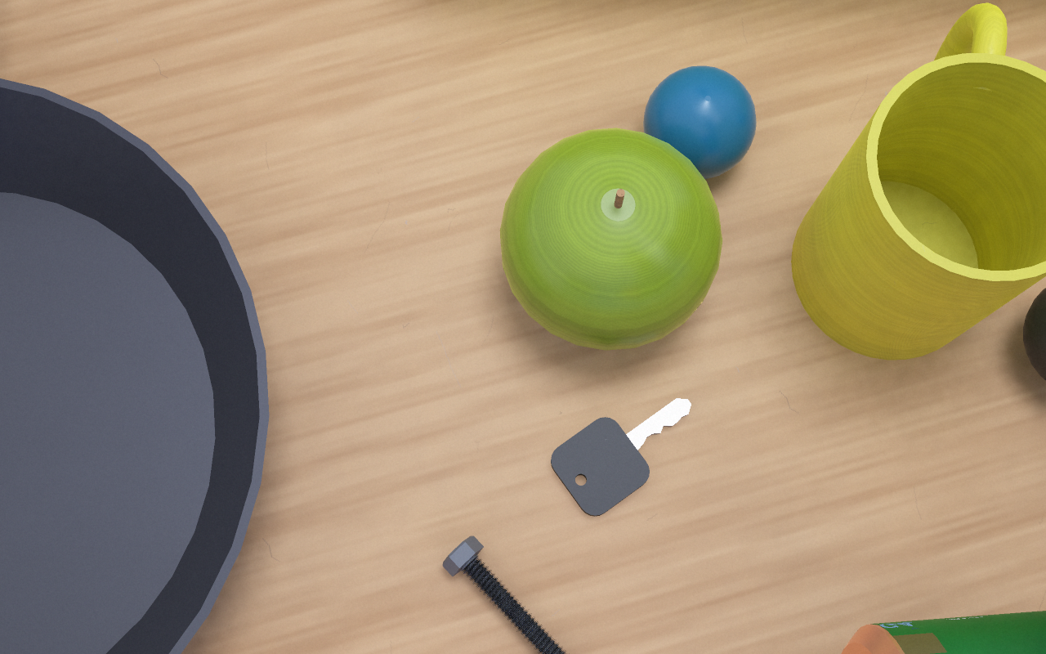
The distance between the camera and the key at (610,459) comes out to 0.413 metres.
A string stretched from the bolt at (498,593) to the mug at (942,193) would measure 0.213 metres.
The camera is separated from the ball at (703,118) by 0.406 metres.
